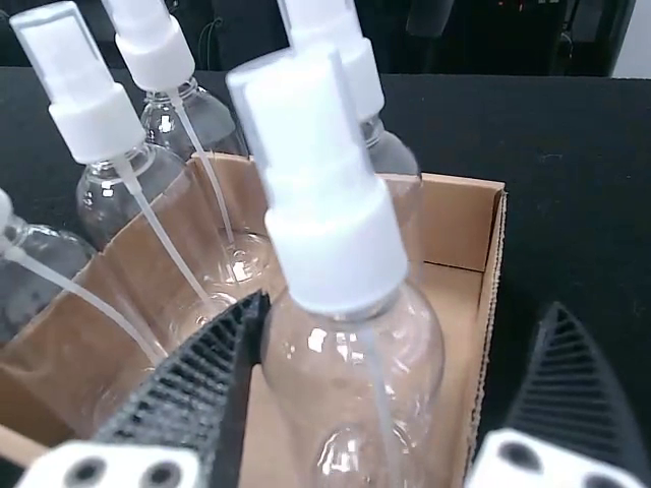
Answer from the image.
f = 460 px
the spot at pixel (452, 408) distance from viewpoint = 17 cm
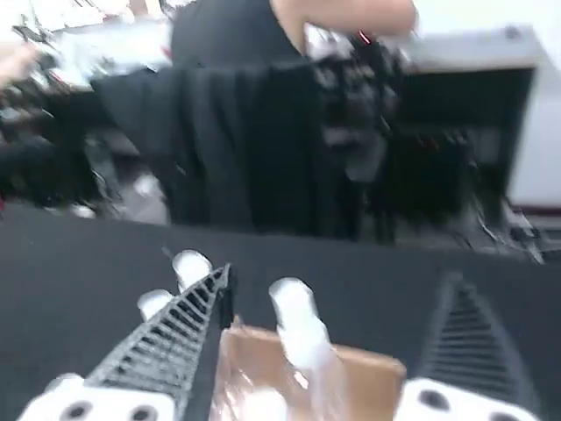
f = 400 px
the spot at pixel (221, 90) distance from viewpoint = 59 cm
